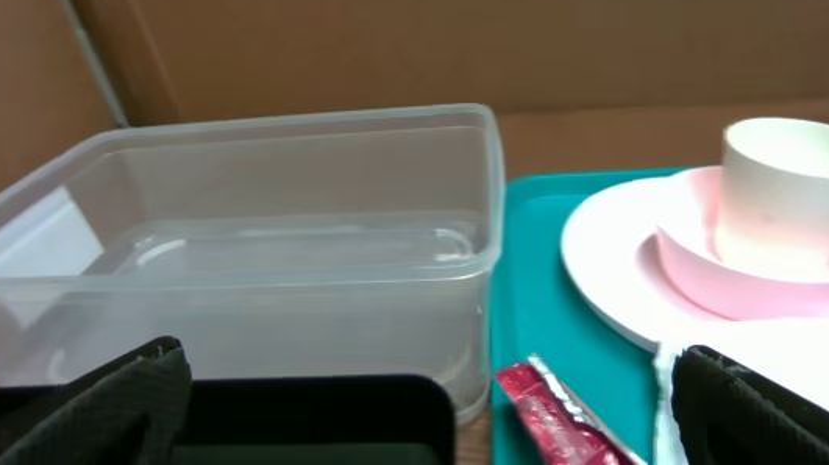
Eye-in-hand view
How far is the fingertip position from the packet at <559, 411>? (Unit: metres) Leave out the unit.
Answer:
0.166
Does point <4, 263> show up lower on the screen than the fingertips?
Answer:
no
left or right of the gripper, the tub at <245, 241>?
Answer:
left
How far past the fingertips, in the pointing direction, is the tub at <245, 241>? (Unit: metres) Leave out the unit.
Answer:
0.294
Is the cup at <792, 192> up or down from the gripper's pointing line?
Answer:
down
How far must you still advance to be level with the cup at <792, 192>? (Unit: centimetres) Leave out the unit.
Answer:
17.1
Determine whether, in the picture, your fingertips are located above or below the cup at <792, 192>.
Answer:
below
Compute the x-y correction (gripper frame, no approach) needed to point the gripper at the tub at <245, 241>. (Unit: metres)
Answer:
0.160 to the left / 0.159 down
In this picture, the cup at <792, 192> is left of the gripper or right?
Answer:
right
